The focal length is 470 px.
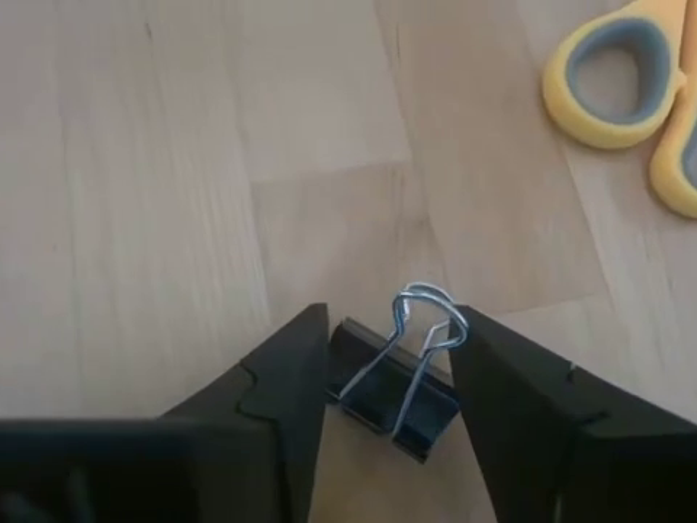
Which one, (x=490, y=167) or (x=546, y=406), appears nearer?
(x=546, y=406)

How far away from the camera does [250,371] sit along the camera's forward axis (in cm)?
7.3

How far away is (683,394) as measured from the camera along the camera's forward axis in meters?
0.128

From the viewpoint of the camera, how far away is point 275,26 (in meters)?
0.139

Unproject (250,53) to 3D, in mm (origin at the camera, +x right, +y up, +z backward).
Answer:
(-28, 60, -135)

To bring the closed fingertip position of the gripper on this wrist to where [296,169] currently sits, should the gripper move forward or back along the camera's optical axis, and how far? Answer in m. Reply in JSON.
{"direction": "forward", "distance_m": 0.019}

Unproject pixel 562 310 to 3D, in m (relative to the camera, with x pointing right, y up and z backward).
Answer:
(0.058, -0.013, -0.129)

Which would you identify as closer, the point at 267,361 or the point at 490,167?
the point at 267,361

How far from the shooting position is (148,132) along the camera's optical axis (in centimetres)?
12.5

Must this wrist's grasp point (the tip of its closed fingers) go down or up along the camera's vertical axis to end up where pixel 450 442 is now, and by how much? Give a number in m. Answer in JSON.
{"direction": "down", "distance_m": 0.026}

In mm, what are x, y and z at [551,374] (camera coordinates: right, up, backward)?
(32, -18, -74)

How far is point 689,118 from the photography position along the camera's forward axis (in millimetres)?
141

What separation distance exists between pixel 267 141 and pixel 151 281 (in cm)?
4.8

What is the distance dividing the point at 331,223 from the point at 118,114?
0.211 ft

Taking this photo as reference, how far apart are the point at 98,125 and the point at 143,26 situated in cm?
3.3

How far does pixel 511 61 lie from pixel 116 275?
0.131 meters

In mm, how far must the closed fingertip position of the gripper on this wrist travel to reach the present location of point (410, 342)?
14

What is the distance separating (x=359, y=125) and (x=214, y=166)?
42 millimetres

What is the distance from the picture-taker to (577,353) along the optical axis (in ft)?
0.415

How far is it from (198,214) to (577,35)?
0.125 metres

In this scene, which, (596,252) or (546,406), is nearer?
(546,406)

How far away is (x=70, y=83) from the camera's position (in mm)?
125

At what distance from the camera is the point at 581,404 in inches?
2.57

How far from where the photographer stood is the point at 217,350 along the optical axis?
11.4 cm

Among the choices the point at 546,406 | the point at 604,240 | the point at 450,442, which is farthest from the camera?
the point at 604,240

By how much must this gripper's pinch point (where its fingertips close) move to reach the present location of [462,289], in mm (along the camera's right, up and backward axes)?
(21, 11, -17)

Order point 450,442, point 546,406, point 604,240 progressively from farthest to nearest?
point 604,240 > point 450,442 > point 546,406
